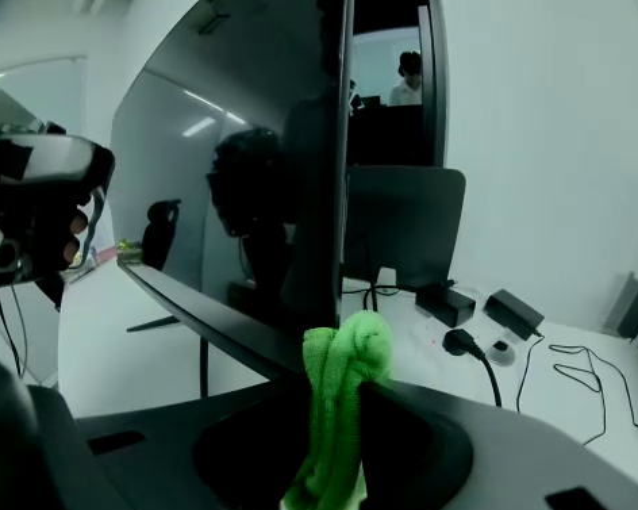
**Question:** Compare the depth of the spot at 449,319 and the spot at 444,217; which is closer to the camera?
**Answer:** the spot at 449,319

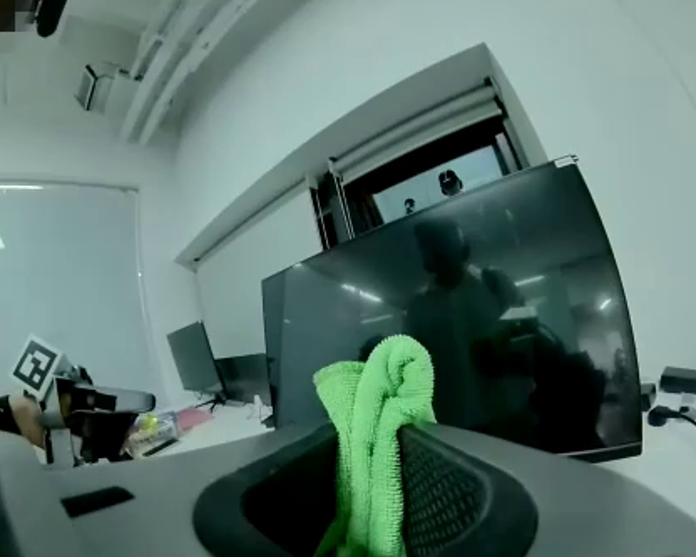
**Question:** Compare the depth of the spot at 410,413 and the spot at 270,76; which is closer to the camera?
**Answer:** the spot at 410,413

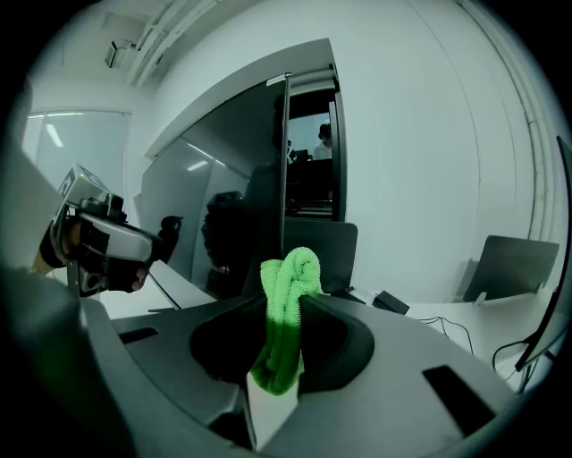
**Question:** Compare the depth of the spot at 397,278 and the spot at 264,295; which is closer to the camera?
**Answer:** the spot at 264,295

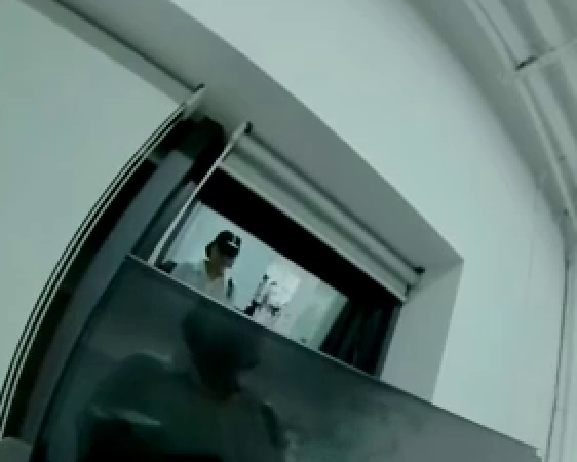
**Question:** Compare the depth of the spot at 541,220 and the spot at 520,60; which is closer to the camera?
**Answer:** the spot at 520,60

